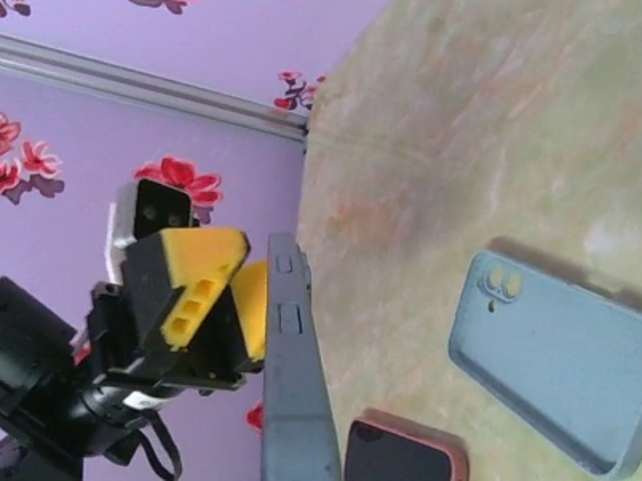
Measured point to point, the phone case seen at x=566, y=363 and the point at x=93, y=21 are 64.4cm apart.
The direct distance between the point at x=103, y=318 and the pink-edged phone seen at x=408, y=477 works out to 22.1cm.
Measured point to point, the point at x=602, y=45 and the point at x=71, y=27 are 61.5cm apart.
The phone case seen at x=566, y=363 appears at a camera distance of 30.8cm.
